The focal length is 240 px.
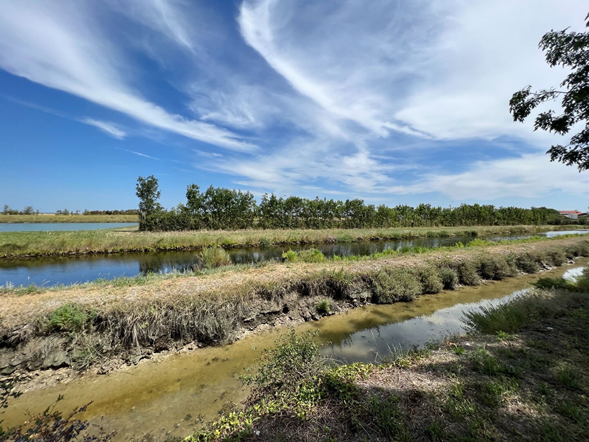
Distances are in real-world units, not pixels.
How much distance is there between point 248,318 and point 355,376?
418 centimetres

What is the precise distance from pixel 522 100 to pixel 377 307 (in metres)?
7.90

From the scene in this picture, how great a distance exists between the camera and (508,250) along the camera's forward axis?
54.7 feet

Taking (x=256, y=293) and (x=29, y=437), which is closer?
(x=29, y=437)

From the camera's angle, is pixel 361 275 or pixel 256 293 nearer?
pixel 256 293

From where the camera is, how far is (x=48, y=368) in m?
5.19

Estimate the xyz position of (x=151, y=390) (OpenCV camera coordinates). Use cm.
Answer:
(-302, 356, 495)

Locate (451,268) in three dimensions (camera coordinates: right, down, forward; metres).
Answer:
(8.32, 2.50, 12.43)

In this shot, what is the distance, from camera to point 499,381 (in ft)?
11.5

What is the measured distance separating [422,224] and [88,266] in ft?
211

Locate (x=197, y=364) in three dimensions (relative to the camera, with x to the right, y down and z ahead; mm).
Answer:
(-2385, 3535, 5797)

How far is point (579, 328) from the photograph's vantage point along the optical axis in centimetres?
511

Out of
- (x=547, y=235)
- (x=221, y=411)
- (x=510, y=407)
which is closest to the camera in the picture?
(x=510, y=407)

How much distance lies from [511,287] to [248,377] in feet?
44.5

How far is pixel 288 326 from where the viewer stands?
781 centimetres

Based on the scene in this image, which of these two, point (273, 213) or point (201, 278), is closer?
point (201, 278)

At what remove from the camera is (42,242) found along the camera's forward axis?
19.3m

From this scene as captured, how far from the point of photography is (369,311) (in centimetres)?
905

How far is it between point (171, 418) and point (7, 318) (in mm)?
4768

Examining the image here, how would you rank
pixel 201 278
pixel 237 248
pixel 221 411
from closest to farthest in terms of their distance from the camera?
pixel 221 411 → pixel 201 278 → pixel 237 248

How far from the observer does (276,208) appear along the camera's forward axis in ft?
148

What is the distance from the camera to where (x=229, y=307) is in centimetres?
701

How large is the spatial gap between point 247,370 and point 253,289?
275 cm
